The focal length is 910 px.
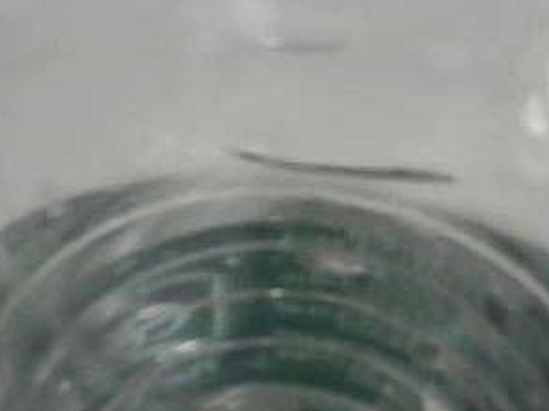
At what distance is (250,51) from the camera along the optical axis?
1.231 ft

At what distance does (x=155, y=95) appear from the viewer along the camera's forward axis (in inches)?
13.18

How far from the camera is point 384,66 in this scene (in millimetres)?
376

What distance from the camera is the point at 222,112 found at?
33.1 cm

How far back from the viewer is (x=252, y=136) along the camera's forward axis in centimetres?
31.9

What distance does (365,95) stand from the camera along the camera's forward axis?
35.3cm

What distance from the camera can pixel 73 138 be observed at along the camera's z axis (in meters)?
0.302
